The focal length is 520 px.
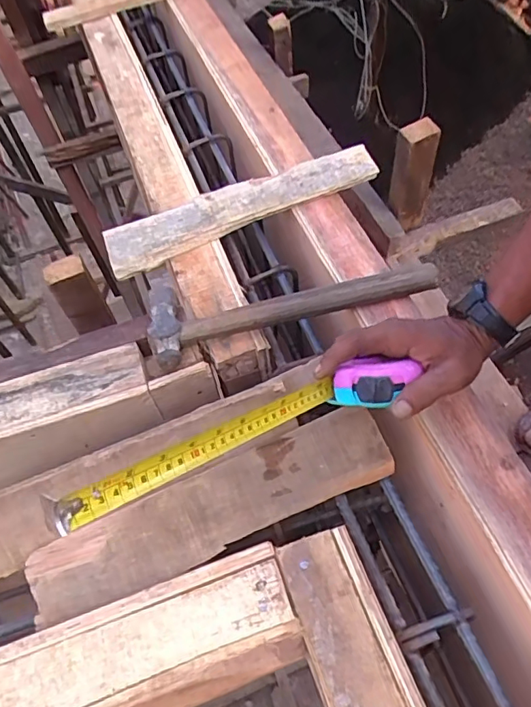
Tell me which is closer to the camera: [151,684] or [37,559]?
[151,684]

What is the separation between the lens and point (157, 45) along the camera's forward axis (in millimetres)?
1093

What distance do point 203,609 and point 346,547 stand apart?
0.430ft

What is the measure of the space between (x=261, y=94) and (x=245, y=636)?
734 mm

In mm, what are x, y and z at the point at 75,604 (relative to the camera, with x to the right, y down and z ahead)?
(-170, 226, 471)

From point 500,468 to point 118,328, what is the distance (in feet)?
1.340

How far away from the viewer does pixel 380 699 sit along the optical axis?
0.390m

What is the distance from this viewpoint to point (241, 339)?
0.565m

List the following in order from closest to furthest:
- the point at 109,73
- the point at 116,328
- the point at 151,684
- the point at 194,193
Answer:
the point at 151,684
the point at 116,328
the point at 194,193
the point at 109,73

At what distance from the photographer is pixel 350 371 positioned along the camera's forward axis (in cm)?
45.3

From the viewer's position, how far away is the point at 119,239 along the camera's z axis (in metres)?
0.638

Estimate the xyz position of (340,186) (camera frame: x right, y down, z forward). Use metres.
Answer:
(0.095, -0.211, 0.661)

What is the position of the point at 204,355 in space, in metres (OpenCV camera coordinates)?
(-0.066, 0.003, 0.569)

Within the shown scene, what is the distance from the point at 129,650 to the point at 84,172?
198.6 centimetres

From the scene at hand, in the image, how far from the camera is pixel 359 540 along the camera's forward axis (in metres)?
0.491

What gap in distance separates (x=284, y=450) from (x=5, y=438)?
281 millimetres

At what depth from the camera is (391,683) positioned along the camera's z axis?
0.395 metres

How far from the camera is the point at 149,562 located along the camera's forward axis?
1.562 ft

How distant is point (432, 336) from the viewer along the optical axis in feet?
1.489

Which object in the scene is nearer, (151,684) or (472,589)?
(151,684)

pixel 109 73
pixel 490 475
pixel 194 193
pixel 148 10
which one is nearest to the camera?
pixel 490 475

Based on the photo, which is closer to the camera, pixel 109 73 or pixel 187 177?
pixel 187 177

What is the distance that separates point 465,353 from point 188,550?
0.988 ft
